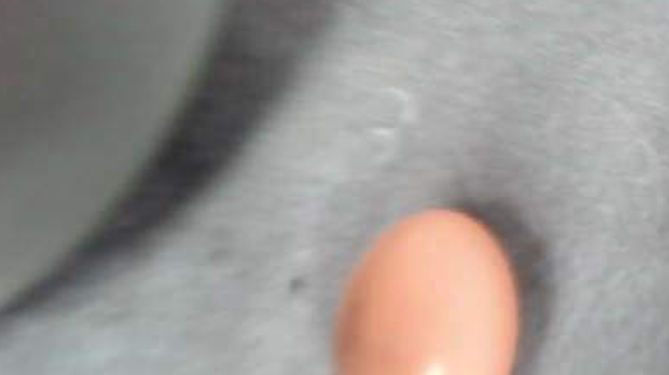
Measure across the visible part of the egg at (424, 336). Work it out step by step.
Physical span ~ 4.3 cm
Edge pixels: (334, 336), (517, 336)
Span in the image = 517 - 334 = 183 px
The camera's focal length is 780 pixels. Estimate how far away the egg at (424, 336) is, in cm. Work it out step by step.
Depth = focal length * physical span / span in the image = 780 * 4.3 / 183 = 18.3 cm
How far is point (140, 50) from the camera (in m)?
0.17
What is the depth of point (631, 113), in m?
0.21
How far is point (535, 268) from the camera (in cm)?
20.9
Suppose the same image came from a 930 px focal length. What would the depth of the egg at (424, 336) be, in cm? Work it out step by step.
Depth = focal length * physical span / span in the image = 930 * 4.3 / 183 = 21.9 cm
